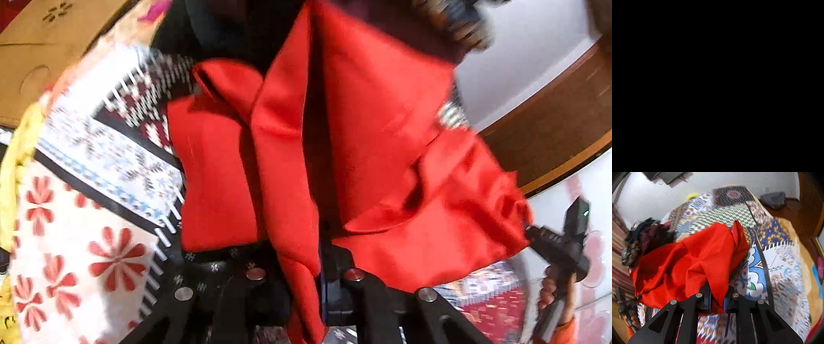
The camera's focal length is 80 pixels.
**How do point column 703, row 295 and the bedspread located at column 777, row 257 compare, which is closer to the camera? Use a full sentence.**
Of point column 703, row 295 and the bedspread located at column 777, row 257, the camera is closer to point column 703, row 295.

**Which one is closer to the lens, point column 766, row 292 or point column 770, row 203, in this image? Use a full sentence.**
In the comparison between point column 766, row 292 and point column 770, row 203, the closer to the camera is point column 766, row 292.

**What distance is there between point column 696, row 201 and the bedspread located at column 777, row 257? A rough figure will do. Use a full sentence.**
Going straight from point column 696, row 201 to the bedspread located at column 777, row 257 covers 55 centimetres.

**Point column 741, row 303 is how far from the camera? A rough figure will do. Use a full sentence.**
Judging by eye, point column 741, row 303 is 6 centimetres from the camera.

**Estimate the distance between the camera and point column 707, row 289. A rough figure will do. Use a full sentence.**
Judging by eye, point column 707, row 289 is 9 centimetres from the camera.

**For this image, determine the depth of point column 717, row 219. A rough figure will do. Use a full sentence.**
Looking through the camera, point column 717, row 219 is about 32 centimetres away.

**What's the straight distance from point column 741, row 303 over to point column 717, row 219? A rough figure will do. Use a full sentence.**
The estimated distance from point column 717, row 219 to point column 741, row 303 is 34 centimetres.

